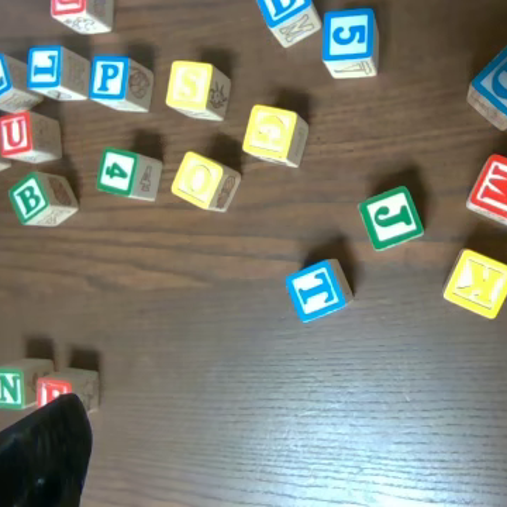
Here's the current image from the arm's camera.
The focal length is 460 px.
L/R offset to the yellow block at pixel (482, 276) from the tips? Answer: Right by 0.097 m
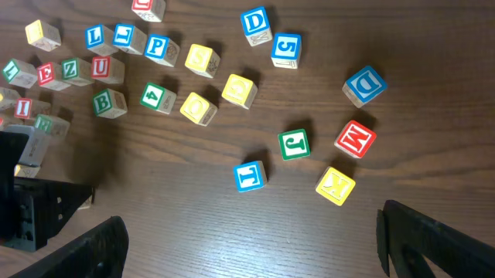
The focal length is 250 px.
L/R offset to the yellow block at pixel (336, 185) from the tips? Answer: Right by 0.094 m
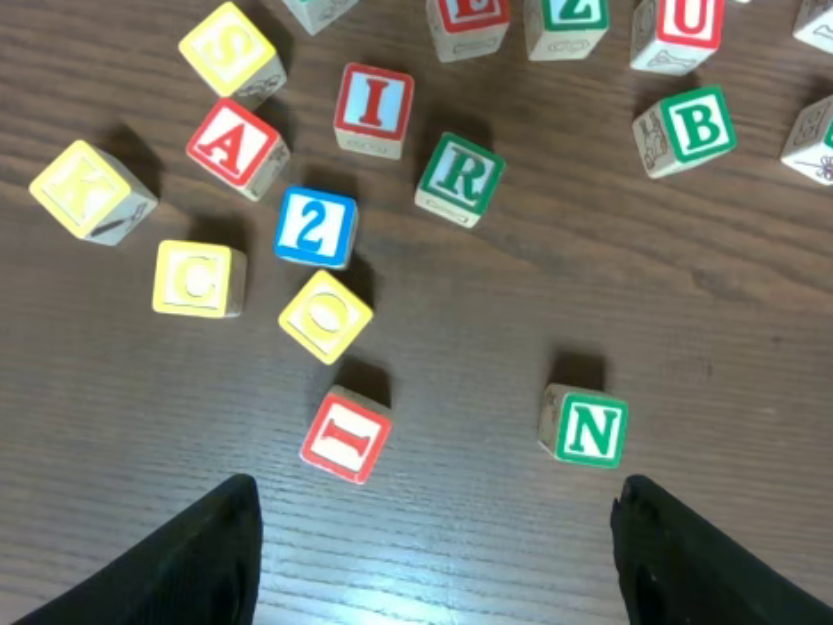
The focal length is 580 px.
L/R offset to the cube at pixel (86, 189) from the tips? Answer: Left by 0.141 m
